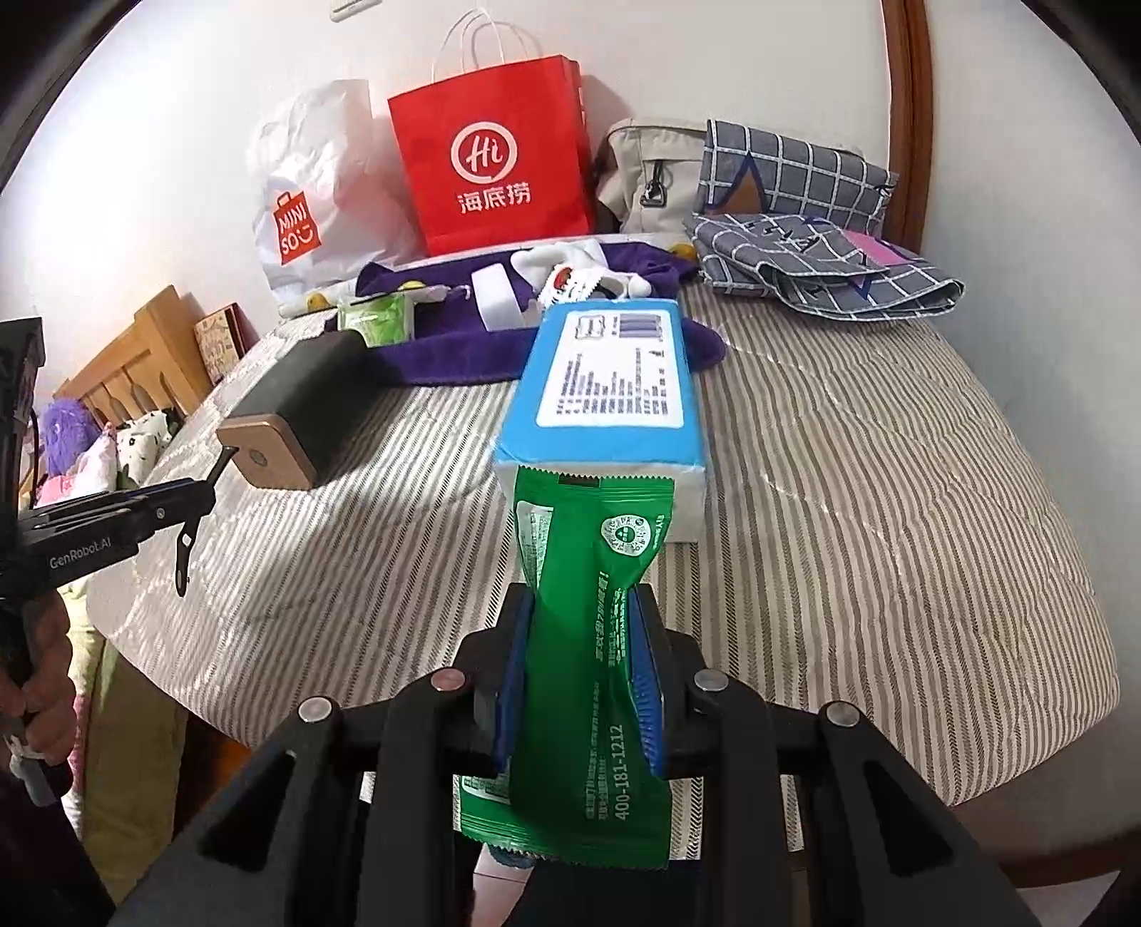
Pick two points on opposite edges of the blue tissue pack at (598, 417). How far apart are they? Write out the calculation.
Actual span ~ 8.8 cm
Endpoints: (507, 413), (699, 422)
Apparent span = sqrt((699 - 507)**2 + (422 - 413)**2) = 192 px
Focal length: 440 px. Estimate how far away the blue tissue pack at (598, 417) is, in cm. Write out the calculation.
Distance = focal length * actual span / apparent span = 440 * 8.8 / 192 = 20.2 cm
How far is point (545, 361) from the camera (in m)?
0.23
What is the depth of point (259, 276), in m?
0.65
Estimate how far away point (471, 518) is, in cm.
24.0
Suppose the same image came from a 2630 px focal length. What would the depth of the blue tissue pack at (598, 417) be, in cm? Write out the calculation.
Distance = focal length * actual span / apparent span = 2630 * 8.8 / 192 = 120.5 cm
